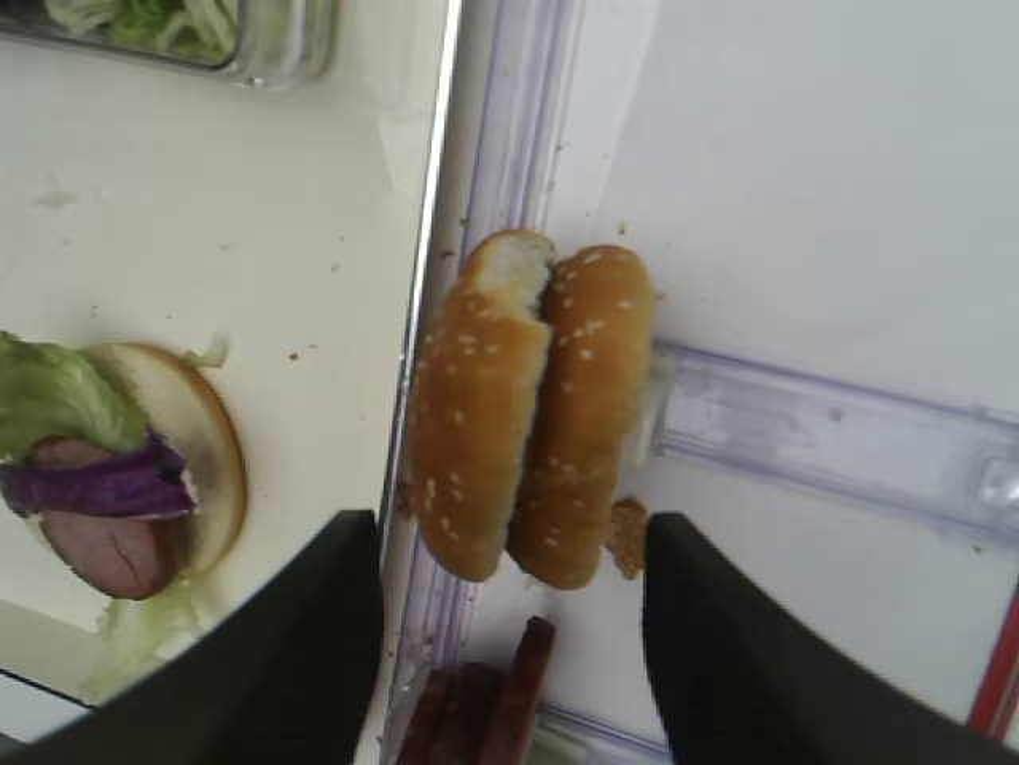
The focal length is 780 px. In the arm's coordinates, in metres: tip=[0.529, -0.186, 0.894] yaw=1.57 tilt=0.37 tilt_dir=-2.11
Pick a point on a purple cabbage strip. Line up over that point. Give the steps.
Purple cabbage strip: at (136, 485)
Going straight down, the gripper lands at: (578, 478)
Gap right in the picture: about -0.141 m
Gap up in the picture: about -0.028 m
Picture right, in the arm's axes = (cos(yaw), sin(yaw)) = (cos(1.57), sin(1.57)) = (0.001, 1.000)
Picture up, in the arm's axes = (-sin(yaw), cos(yaw)) = (-1.000, 0.001)
Move = gap right * picture right + gap up * picture up = -0.141 * (0.001, 1.000) + (-0.028) * (-1.000, 0.001) = (0.028, -0.141) m
New position = tip + move = (0.529, -0.186) + (0.028, -0.141) = (0.557, -0.327) m
Length of the move = sqrt(0.028^2 + (-0.141)^2) = 0.144 m
Lined up already (within 0.02 m)? 0.144 >= 0.02, so no
